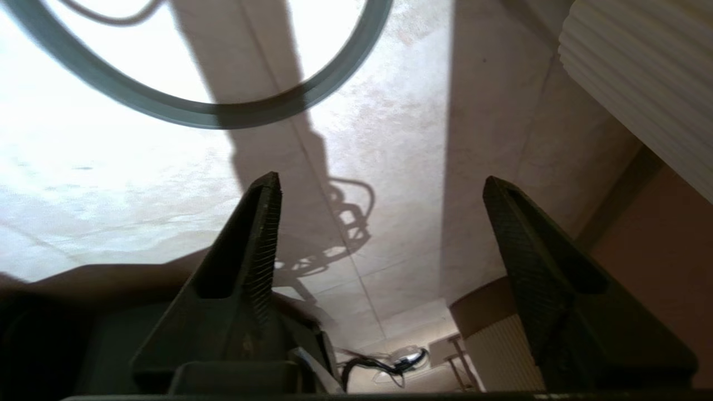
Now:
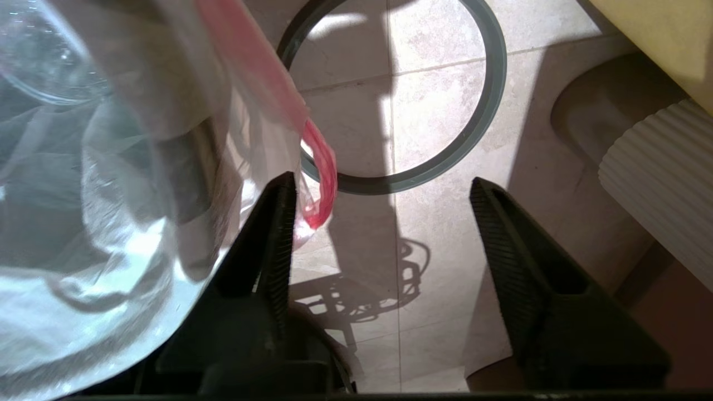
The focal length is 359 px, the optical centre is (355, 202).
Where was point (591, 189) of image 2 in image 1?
[564, 83]
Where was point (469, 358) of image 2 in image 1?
[447, 289]
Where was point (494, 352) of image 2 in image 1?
[474, 280]
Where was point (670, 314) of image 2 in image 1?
[662, 224]
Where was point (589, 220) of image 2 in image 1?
[565, 125]
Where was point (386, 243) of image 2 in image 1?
[307, 186]
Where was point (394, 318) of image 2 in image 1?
[349, 265]
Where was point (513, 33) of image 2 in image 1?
out of view
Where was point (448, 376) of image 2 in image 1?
[429, 309]
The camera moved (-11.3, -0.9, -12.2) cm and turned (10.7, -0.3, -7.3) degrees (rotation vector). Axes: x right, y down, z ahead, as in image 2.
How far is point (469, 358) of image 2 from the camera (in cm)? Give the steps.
Same point in image 1: (447, 289)
Lens distortion: small
Corrected for the turn = (447, 289) rotated by (-10.7, 0.3, 7.3) degrees = (438, 377)
Shift in x = 438 − 469 = -31 px
Pixels from centre = 438 − 355 = 83 px
Depth = (focal length × move right − pixels from centre × move ahead) ÷ shift = (359 × (-11.3) − 83 × (-12.2)) ÷ (-31) = (-4056.7 − (-1012.6)) ÷ (-31) = -3044.1 ÷ (-31) = 98.2 cm
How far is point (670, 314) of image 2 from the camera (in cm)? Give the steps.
Same point in image 1: (662, 224)
Lens distortion: too large to triangulate
Depth ≈ 69.8 cm
